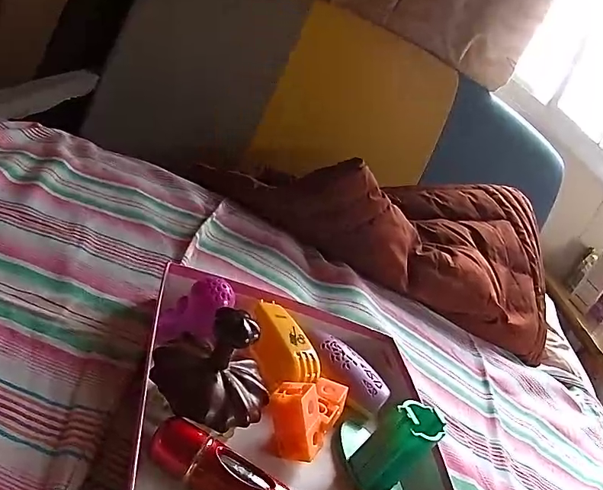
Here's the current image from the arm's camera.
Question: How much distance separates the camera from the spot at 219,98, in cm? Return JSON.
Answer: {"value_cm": 100.5}

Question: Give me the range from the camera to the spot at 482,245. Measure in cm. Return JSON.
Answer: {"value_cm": 68.8}

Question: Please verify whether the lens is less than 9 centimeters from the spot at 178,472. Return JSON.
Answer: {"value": false}

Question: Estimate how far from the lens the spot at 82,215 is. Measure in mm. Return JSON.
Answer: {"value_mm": 373}

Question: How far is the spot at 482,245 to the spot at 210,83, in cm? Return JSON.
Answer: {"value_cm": 65.4}

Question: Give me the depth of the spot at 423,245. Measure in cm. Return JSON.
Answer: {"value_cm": 62.8}

